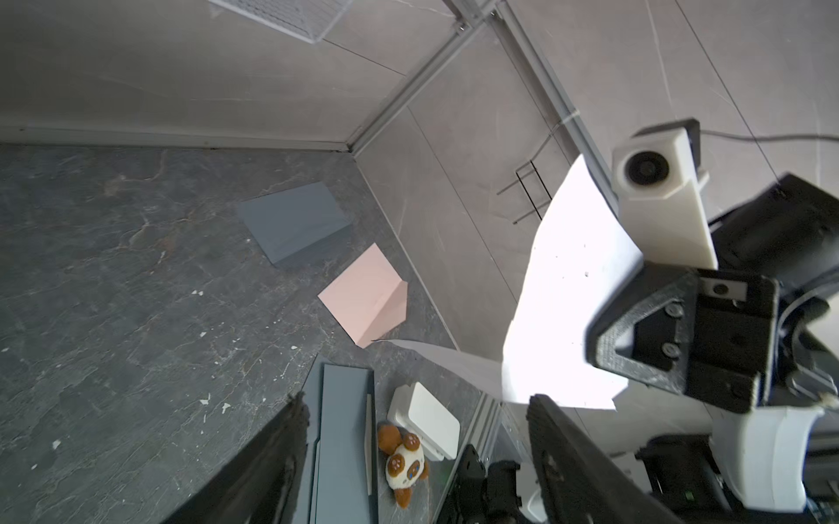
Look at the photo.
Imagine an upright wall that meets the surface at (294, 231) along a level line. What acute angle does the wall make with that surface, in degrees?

88°

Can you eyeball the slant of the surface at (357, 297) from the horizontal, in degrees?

3°

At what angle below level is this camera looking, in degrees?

32°

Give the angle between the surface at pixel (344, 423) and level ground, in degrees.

2°

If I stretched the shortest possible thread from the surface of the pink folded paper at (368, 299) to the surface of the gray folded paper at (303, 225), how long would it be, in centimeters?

4 cm

